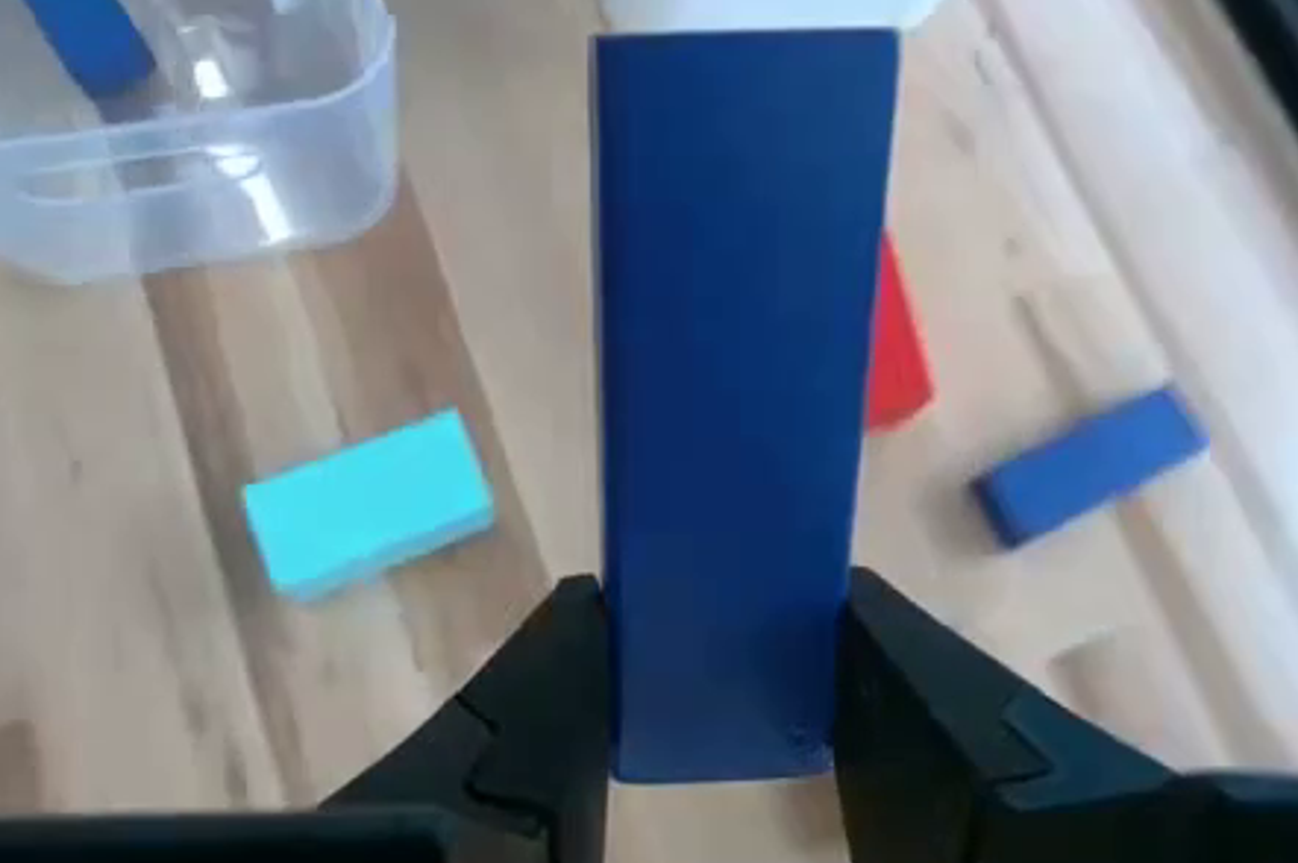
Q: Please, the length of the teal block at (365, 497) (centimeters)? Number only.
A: 6.1
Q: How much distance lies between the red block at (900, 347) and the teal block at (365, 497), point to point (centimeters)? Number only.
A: 15.9
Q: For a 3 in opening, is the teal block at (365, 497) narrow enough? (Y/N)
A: Y
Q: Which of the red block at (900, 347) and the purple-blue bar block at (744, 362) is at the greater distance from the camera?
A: red block
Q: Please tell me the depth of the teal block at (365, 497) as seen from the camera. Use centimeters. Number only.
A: 25.2
